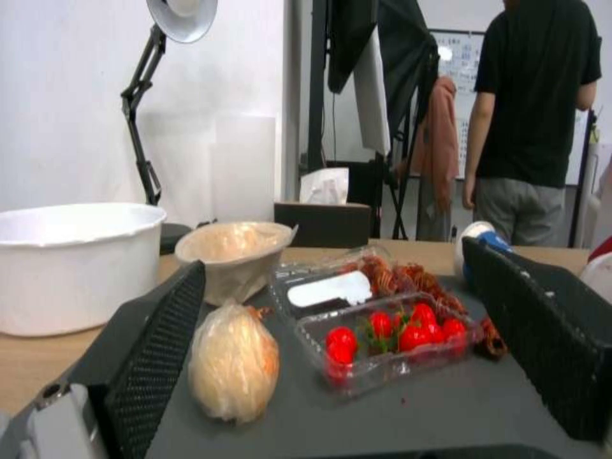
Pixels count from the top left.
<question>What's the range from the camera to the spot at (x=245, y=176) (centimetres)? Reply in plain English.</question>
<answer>The camera sees the spot at (x=245, y=176) at a depth of 78.0cm.</answer>
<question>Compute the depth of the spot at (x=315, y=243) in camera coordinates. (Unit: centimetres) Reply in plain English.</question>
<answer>Seen from the camera, the spot at (x=315, y=243) lies at a depth of 73.5cm.</answer>
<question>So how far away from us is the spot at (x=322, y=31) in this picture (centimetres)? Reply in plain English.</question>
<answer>Relative to the camera, the spot at (x=322, y=31) sits at a depth of 87.3cm.</answer>
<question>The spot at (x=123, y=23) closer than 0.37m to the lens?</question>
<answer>no</answer>
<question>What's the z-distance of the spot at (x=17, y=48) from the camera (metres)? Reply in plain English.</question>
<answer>From where the picture was taken, the spot at (x=17, y=48) is about 0.771m away.</answer>
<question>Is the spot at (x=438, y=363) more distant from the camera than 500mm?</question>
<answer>no</answer>
